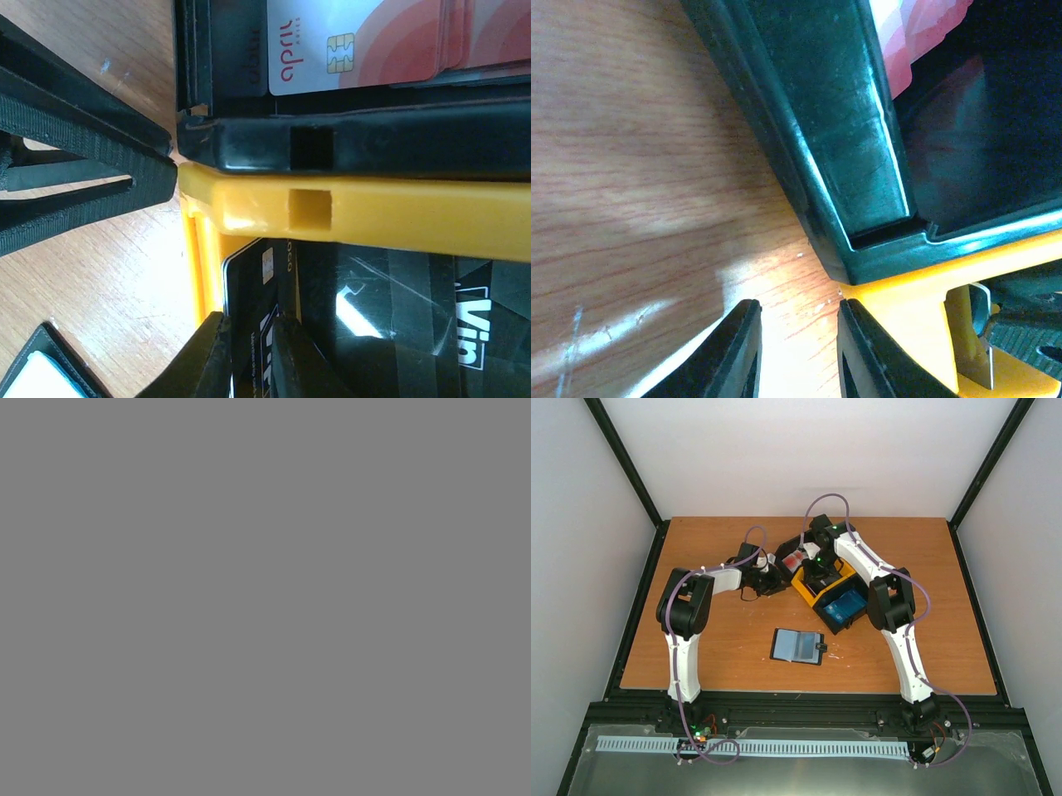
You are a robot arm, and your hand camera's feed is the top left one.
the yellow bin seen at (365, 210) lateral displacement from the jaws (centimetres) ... right: 1.6
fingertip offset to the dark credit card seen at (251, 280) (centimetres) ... left: 0.1, up: 1.4, forward: 0.3
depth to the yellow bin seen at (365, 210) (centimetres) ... 5.1
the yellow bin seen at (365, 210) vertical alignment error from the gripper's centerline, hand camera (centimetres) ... up: 4.9
